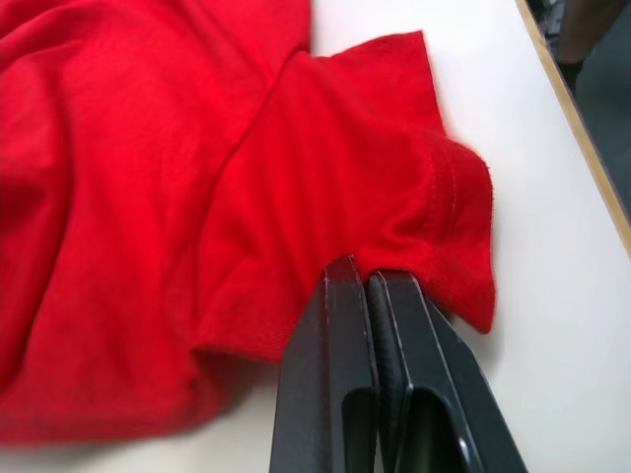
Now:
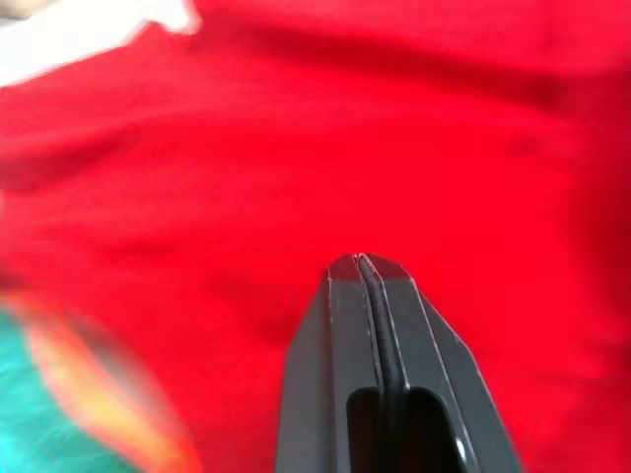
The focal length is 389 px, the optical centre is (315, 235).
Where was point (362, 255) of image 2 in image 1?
moved
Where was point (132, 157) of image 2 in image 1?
out of view
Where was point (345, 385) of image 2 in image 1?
on the gripper
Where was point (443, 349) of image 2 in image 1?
on the gripper
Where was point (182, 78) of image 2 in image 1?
out of view
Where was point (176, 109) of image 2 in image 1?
out of view
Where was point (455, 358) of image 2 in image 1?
on the gripper
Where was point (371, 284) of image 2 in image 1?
on the gripper
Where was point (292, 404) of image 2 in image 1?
on the gripper
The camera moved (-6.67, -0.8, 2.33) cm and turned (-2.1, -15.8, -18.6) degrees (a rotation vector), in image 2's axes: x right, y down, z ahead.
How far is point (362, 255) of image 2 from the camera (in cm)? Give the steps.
In image 1: it moved, so can't triangulate
Estimated depth ~ 9.1 cm
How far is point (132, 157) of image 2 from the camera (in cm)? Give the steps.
In image 1: out of view, so can't triangulate
Estimated depth ~ 15.5 cm
